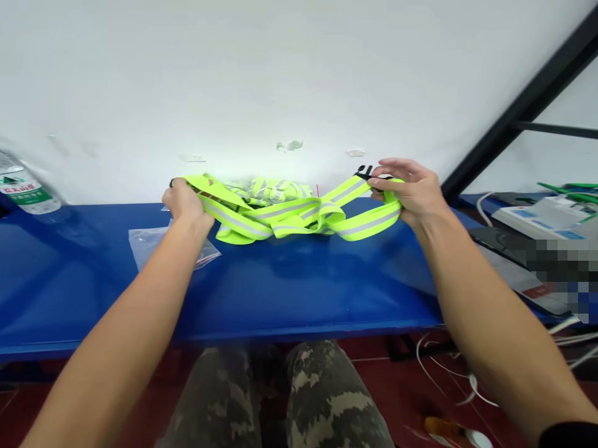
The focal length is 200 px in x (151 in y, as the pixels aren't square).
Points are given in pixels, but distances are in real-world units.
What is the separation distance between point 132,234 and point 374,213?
43.5cm

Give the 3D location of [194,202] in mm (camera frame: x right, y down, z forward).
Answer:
(-148, -41, 257)

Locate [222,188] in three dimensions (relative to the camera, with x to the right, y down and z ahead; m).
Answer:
(-0.137, -0.084, 0.331)

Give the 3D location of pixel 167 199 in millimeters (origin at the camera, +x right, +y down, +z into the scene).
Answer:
(-198, -49, 267)

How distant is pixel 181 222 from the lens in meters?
0.24

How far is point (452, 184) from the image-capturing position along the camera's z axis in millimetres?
606

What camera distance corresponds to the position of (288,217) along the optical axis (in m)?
0.33

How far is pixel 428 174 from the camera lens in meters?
0.30

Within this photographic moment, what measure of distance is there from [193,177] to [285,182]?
191 mm

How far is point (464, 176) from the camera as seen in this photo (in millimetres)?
582

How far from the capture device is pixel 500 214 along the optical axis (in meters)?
0.55

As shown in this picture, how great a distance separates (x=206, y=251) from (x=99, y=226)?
18.35 inches

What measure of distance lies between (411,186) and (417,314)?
1.120 ft

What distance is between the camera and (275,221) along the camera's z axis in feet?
1.04

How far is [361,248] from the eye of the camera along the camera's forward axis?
1.386 feet

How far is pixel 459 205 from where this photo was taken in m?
0.65
